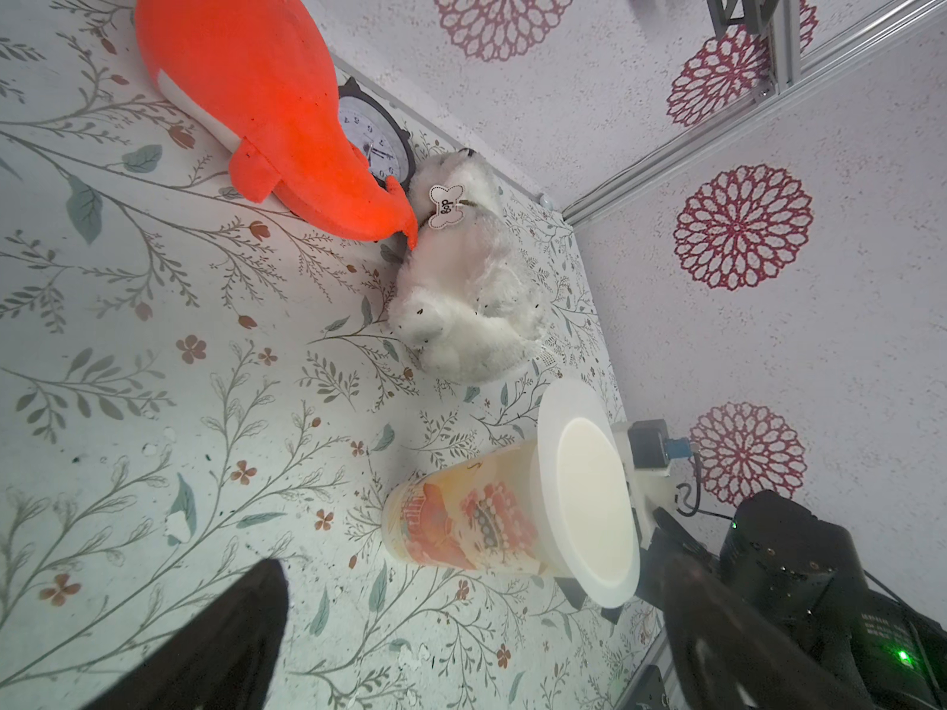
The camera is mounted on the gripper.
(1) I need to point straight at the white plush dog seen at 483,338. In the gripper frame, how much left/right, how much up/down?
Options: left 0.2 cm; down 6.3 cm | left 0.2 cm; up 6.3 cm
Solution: left 0.2 cm; down 6.3 cm
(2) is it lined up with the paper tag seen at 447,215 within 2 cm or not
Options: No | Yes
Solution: No
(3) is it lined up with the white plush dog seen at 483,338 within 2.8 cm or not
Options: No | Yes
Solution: No
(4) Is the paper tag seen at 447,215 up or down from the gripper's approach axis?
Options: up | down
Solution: up
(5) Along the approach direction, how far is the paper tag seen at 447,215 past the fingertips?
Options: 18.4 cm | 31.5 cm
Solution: 31.5 cm
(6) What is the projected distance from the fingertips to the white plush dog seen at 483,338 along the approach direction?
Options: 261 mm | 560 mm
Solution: 261 mm
